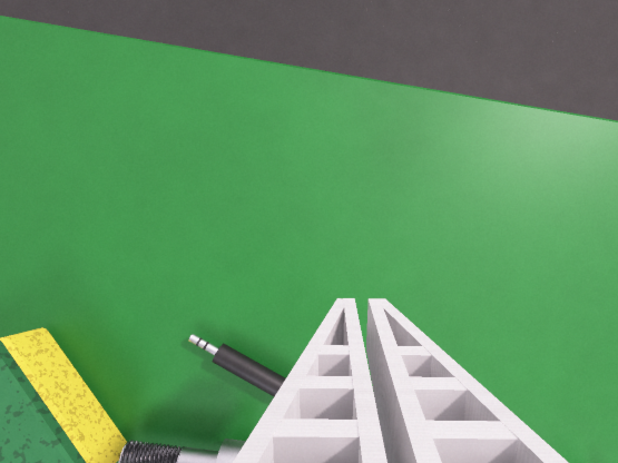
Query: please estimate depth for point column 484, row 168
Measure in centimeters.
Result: It's 15.7cm away.
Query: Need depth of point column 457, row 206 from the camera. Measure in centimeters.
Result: It's about 15.6cm away.
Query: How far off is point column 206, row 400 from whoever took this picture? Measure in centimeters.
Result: The camera is 15.4cm from point column 206, row 400.
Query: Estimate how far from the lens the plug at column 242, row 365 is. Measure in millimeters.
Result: That's 147mm.
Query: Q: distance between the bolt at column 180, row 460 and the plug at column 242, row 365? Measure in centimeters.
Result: approx 4.1cm
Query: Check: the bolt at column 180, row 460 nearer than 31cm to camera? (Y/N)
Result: Y
